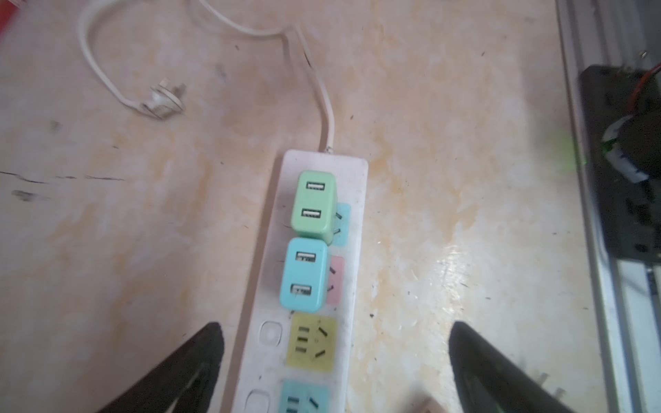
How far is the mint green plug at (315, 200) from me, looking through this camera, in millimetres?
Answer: 153 mm.
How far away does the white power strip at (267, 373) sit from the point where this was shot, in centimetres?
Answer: 16.6 cm.
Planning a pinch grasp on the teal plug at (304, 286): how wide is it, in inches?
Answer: 1.1 in.
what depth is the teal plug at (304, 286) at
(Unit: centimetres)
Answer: 14.0 cm.
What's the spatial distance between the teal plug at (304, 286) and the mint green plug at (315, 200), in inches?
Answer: 2.0 in.
